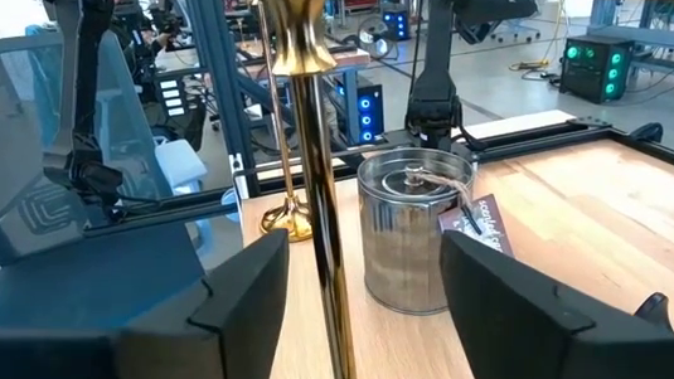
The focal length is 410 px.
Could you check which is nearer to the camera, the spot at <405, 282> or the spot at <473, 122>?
the spot at <405, 282>
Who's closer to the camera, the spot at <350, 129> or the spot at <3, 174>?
the spot at <3, 174>
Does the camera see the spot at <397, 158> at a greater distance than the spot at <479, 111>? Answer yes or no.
no
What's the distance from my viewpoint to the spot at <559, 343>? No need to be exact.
approximately 62 mm
